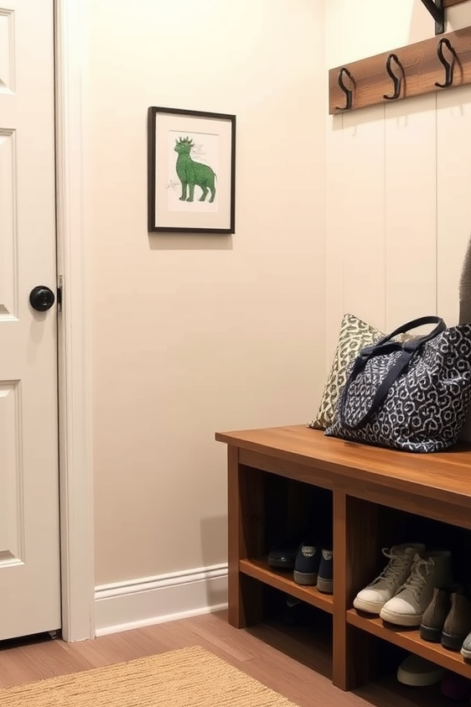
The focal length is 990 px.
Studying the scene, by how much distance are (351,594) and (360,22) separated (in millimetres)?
1823

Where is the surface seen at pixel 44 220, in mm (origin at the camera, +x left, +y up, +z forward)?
(548, 381, 2903)

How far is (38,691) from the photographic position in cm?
255

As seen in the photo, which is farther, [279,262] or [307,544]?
[279,262]

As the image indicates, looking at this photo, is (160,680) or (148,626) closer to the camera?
(160,680)

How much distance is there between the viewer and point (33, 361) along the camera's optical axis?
9.51 feet

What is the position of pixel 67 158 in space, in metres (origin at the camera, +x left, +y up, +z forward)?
(0.48, 0.56, 2.89)

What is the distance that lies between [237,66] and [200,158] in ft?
1.12

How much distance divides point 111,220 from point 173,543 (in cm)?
102

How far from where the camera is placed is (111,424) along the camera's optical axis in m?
3.01

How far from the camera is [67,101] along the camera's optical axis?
9.48 feet

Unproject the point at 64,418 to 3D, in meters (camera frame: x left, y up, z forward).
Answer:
(0.50, -0.19, 2.93)

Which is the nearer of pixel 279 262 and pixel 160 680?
pixel 160 680

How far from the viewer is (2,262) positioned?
2844 millimetres

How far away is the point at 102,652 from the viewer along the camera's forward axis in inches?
112

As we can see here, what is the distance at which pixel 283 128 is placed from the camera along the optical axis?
331 centimetres

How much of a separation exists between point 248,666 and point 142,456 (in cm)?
73

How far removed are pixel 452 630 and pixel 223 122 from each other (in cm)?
175

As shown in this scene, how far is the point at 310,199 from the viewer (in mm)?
3383

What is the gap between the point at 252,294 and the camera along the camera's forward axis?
3.28m

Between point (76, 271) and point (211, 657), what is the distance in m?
1.17
